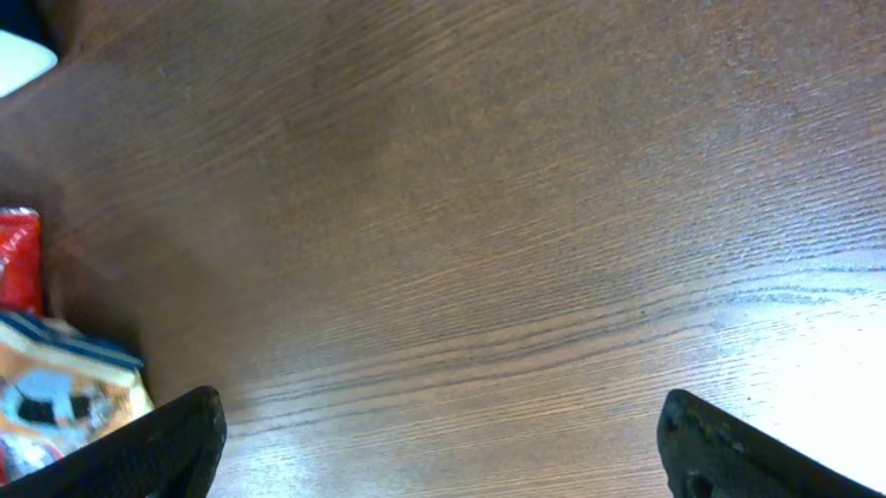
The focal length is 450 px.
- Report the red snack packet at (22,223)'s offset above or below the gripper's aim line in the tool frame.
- Down 46 mm
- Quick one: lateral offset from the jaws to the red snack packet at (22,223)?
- Left 300 mm
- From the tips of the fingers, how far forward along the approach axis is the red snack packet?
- Roughly 224 mm
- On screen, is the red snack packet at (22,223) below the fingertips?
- No
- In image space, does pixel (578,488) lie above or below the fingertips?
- Below
